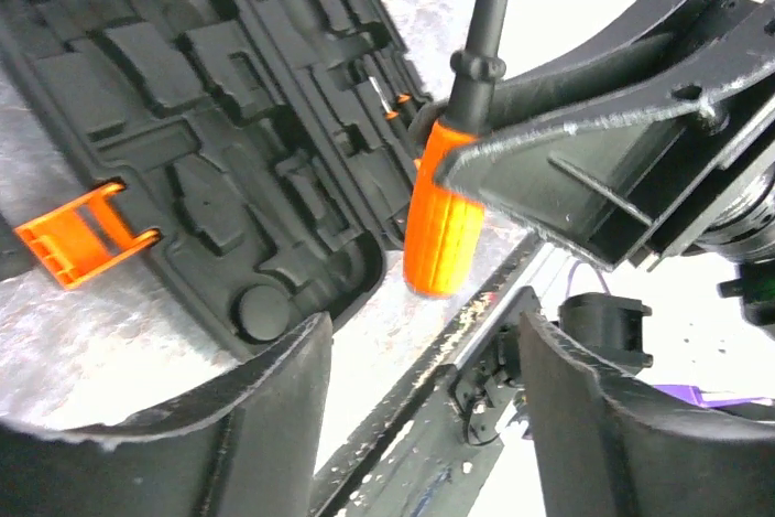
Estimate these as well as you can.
Where would the orange latch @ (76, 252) land, bottom or top, once the image is given a quarter-turn counterclockwise?
[a] top
[b] bottom
b
With col = 1 - int(2 * x / width), which index would the orange latch get, column 1 or column 0?
[a] column 1
[b] column 0
a
